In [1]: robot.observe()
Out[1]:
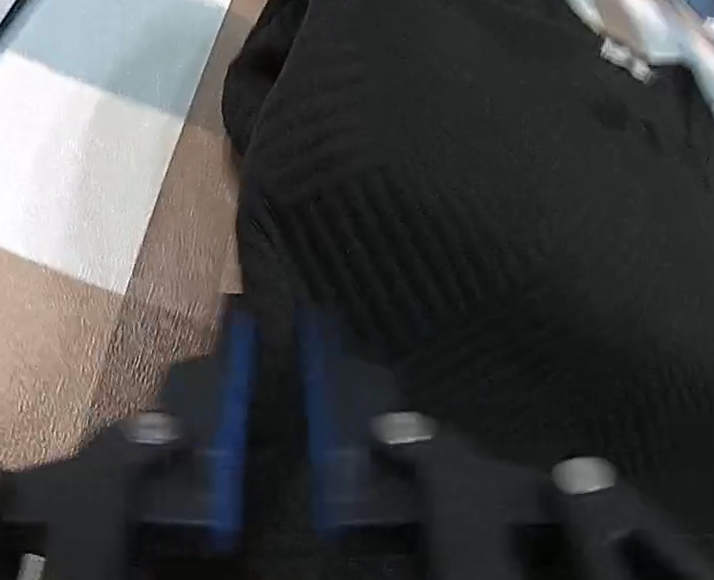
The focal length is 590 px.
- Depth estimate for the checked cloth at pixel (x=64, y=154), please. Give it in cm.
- The range from the camera to the checked cloth at pixel (x=64, y=154) is 16.1 centimeters.
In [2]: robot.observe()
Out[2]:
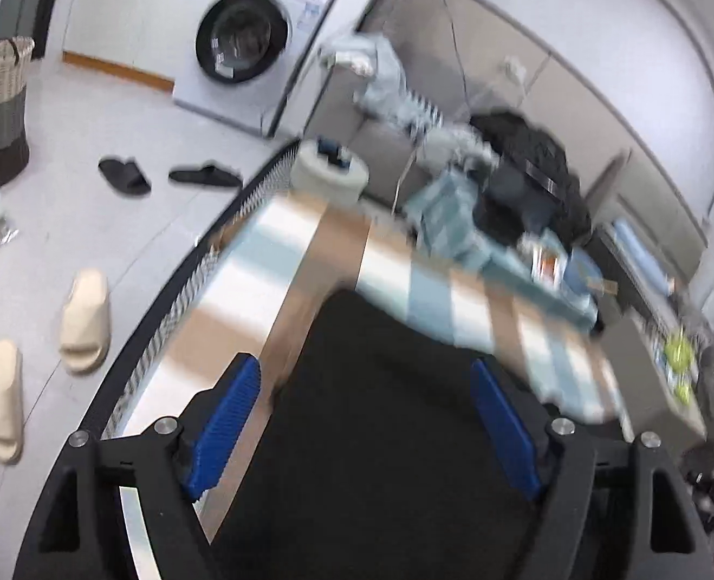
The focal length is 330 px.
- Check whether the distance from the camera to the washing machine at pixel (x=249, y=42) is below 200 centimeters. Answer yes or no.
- Yes
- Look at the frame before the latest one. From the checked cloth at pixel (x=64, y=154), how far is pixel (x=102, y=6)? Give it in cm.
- The direct distance between the checked cloth at pixel (x=64, y=154) and pixel (x=102, y=6) works out to 7.2 centimeters.
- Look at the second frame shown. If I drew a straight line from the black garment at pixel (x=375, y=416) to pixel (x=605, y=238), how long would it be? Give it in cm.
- The Euclidean distance from the black garment at pixel (x=375, y=416) to pixel (x=605, y=238) measures 277.4 centimeters.
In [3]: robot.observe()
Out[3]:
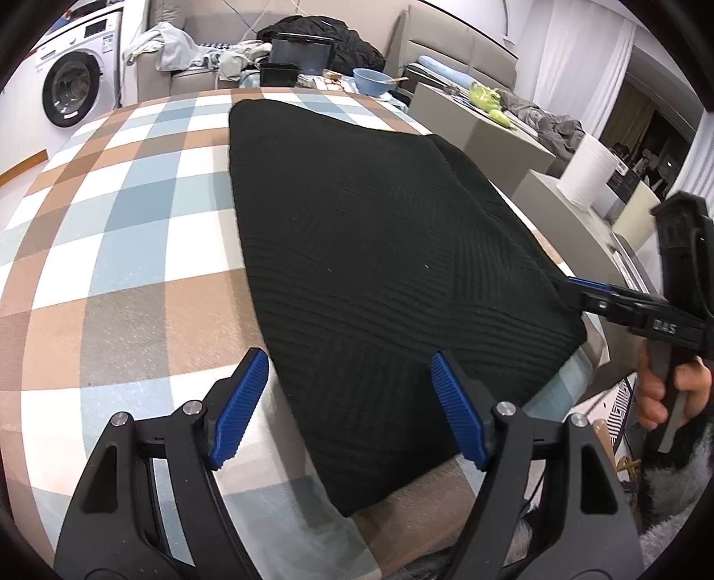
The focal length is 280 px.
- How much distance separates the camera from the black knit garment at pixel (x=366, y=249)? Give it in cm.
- The black knit garment at pixel (x=366, y=249) has a depth from the camera of 18.5 centimeters.
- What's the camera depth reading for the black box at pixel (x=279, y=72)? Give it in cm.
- Seen from the camera, the black box at pixel (x=279, y=72) lies at a depth of 77.1 centimeters.
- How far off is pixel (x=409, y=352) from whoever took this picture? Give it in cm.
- The range from the camera to pixel (x=409, y=352) is 14.6 centimeters.
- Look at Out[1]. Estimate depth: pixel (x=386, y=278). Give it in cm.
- The distance between the camera and pixel (x=386, y=278) comes out to 14.6 centimeters.
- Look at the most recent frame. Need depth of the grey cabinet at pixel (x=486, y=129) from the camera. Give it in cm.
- The grey cabinet at pixel (x=486, y=129) appears at a camera distance of 61.5 centimeters.
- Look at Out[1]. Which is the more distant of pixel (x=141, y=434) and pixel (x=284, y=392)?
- Of pixel (x=141, y=434) and pixel (x=284, y=392), the more distant from the viewpoint is pixel (x=284, y=392).
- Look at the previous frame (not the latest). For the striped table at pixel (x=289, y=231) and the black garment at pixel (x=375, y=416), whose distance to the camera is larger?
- Depth comparison of the striped table at pixel (x=289, y=231) and the black garment at pixel (x=375, y=416): the farther is the striped table.
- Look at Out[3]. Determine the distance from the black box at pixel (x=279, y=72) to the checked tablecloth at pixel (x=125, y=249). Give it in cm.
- The straight-line distance between the black box at pixel (x=279, y=72) and the checked tablecloth at pixel (x=125, y=249) is 96.7 centimeters.
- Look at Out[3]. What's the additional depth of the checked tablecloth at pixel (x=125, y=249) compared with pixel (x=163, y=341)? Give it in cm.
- The depth of the checked tablecloth at pixel (x=125, y=249) exceeds that of pixel (x=163, y=341) by 2.7 centimeters.
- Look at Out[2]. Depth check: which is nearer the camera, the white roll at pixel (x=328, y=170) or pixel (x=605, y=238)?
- Between the white roll at pixel (x=328, y=170) and pixel (x=605, y=238), the lens is nearest to the white roll at pixel (x=328, y=170).
